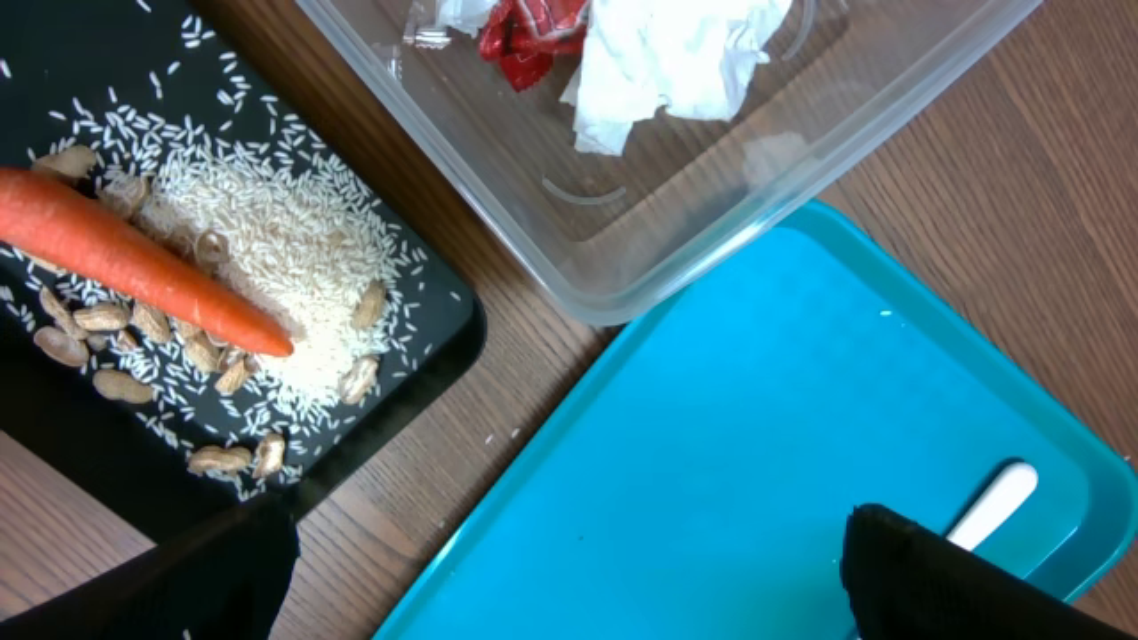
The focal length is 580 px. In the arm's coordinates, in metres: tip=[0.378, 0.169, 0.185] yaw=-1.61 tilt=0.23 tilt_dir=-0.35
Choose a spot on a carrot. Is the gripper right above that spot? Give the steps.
Carrot: pixel (57, 224)
Going straight down, the gripper lands at: (542, 296)
Offset right in the picture ≈ -0.193 m
Offset up in the picture ≈ 0.036 m
Picture right, in the arm's axes = (cos(yaw), sin(yaw)) = (cos(-1.61), sin(-1.61)) = (-0.039, -0.999)
Picture up, in the arm's axes = (-sin(yaw), cos(yaw)) = (0.999, -0.039)
Move = offset right × picture right + offset up × picture up = -0.193 × (-0.039, -0.999) + 0.036 × (0.999, -0.039) = (0.043, 0.191) m
New position = tip + move = (0.378, 0.169) + (0.043, 0.191) = (0.421, 0.360) m
Distance to move = √(0.043² + 0.191²) = 0.196 m
Lined up (within 0.02 m)? 0.196 ≥ 0.02, so no
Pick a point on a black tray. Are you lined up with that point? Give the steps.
Black tray: pixel (84, 47)
Going straight down, the gripper lands at: (542, 296)
Offset right in the picture ≈ -0.189 m
Offset up in the picture ≈ 0.107 m
Picture right, in the arm's axes = (cos(yaw), sin(yaw)) = (cos(-1.61), sin(-1.61)) = (-0.039, -0.999)
Picture up, in the arm's axes = (-sin(yaw), cos(yaw)) = (0.999, -0.039)
Move = offset right × picture right + offset up × picture up = -0.189 × (-0.039, -0.999) + 0.107 × (0.999, -0.039) = (0.114, 0.185) m
New position = tip + move = (0.378, 0.169) + (0.114, 0.185) = (0.492, 0.354) m
Distance to move = √(0.114² + 0.185²) = 0.217 m
Lined up (within 0.02 m)? 0.217 ≥ 0.02, so no
